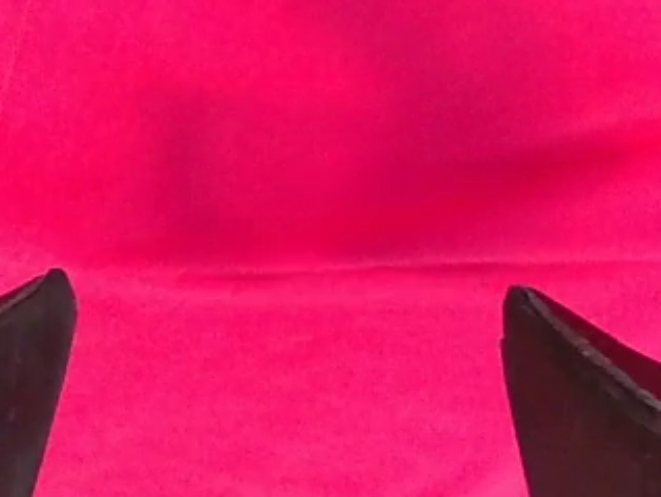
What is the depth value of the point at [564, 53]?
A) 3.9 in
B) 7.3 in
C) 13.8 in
B) 7.3 in
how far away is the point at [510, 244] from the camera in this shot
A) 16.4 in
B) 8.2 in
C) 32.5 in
B) 8.2 in
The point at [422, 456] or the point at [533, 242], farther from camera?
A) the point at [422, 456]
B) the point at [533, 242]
A) the point at [422, 456]
